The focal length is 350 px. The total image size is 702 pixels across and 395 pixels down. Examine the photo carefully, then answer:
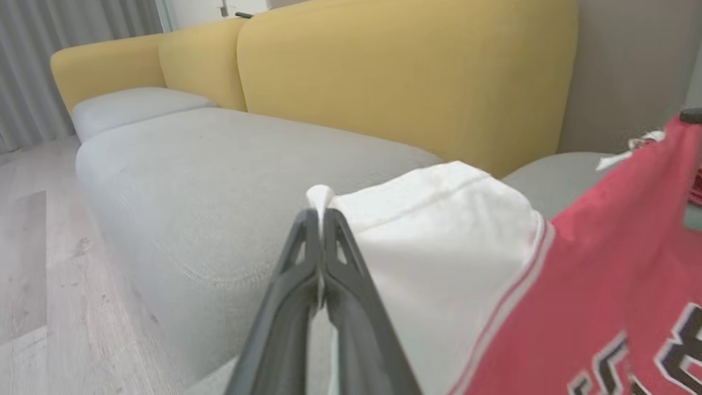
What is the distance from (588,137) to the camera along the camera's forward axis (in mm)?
817

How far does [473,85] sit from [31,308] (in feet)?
4.013

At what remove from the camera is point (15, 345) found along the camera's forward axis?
28.43 inches

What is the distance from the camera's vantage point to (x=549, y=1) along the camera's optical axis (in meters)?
0.632

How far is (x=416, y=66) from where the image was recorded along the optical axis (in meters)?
0.731

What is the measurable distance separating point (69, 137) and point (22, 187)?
111.9 cm

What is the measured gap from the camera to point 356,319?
0.070 m

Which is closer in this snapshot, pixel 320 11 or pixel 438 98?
pixel 438 98

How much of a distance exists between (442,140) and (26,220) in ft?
5.479

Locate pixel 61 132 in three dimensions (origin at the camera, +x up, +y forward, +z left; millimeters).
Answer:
(526, 2527, 2349)

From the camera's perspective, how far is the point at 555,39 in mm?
667

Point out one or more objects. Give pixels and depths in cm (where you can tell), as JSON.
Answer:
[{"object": "garment", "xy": [430, 247]}, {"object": "yellow backrest", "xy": [418, 58], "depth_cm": 72.2}]

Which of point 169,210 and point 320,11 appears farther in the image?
point 320,11

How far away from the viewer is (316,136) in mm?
810

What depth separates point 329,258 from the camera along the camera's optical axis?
0.085 metres

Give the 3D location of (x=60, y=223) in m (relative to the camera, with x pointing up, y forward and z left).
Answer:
(-0.104, 1.250, 1.162)

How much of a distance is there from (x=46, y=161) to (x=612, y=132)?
111.78 inches

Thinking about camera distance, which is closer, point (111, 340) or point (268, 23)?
point (111, 340)
